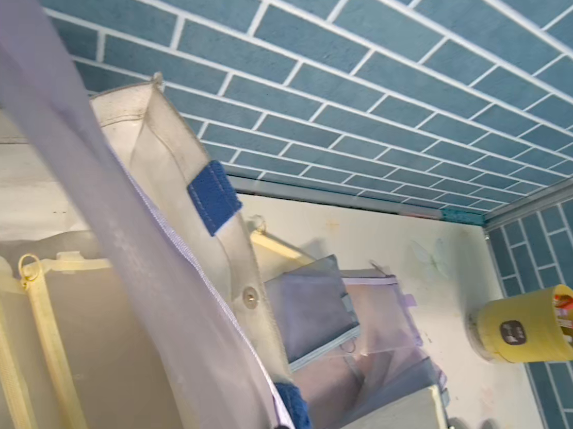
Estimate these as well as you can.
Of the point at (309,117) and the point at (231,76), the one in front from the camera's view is the point at (231,76).
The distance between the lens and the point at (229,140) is 18.4in.
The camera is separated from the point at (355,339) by 20.8in.
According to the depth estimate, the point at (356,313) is 21.3in from the camera.
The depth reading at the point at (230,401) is 3.1in.
